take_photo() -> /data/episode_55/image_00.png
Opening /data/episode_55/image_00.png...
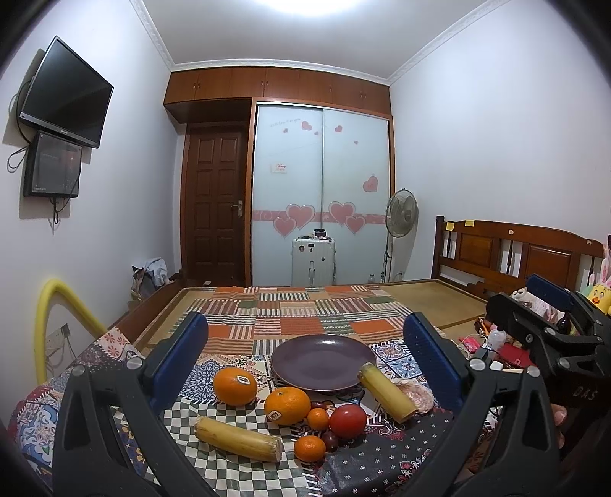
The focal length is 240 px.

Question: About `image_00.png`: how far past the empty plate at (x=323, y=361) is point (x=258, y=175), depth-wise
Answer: It's 180.0 centimeters deeper.

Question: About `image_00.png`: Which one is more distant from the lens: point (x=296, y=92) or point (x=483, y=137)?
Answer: The farther one is point (x=296, y=92).

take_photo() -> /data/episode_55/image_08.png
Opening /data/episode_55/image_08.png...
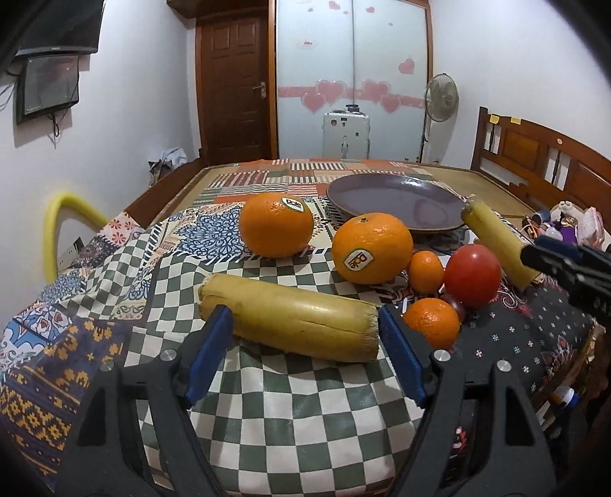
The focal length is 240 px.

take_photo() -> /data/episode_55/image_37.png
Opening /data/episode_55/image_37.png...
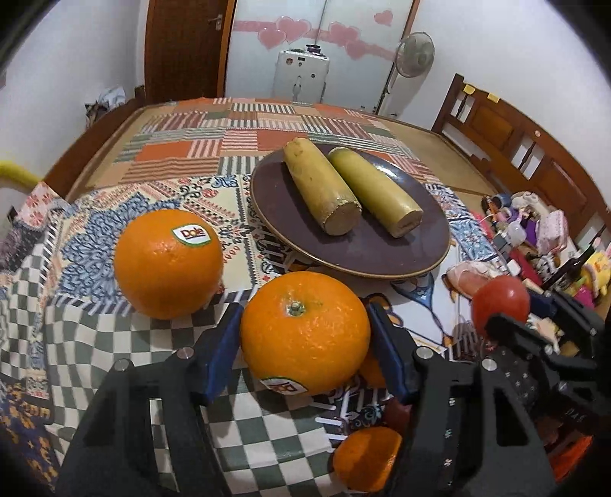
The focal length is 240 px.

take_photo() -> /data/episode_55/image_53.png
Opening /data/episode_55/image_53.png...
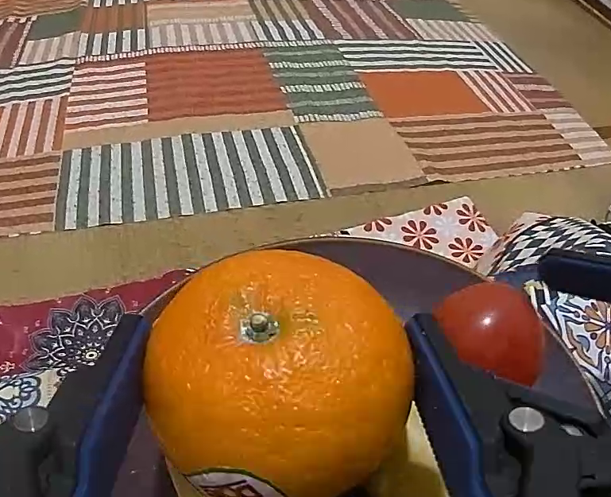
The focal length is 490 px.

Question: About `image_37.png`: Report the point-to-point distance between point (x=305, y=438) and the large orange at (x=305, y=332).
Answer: About 7.0 centimeters.

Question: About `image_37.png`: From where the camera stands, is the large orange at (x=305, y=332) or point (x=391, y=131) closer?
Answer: The large orange at (x=305, y=332) is nearer the lens.

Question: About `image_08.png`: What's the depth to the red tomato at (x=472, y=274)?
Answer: 13.2 centimeters from the camera.

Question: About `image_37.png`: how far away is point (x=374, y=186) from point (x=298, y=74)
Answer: My estimate is 160.2 centimeters.

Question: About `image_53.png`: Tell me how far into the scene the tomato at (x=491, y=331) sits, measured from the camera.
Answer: 15.3 centimeters or so.

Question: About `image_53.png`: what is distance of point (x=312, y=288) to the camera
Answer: I'd say 10.5 centimeters.

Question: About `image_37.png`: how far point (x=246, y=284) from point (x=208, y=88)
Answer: 265.7 centimeters

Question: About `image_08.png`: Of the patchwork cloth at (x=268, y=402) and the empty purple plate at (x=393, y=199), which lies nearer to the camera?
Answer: The patchwork cloth.

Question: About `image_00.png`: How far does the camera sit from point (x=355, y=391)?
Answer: 33.5 centimeters or so.

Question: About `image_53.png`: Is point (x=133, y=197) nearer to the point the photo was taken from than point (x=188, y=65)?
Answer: yes

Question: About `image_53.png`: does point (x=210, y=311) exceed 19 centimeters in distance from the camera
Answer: no

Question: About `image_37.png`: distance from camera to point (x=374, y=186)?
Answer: The camera is 19.8 centimeters from point (x=374, y=186).

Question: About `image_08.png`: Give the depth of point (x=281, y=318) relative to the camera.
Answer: 11.6 centimeters, roughly.

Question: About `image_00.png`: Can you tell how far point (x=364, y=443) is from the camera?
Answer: Its depth is about 21.6 centimeters.

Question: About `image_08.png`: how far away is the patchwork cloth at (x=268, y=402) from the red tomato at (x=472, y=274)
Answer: Approximately 15.1 centimeters.

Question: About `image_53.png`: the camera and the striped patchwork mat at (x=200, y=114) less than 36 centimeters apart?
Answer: no

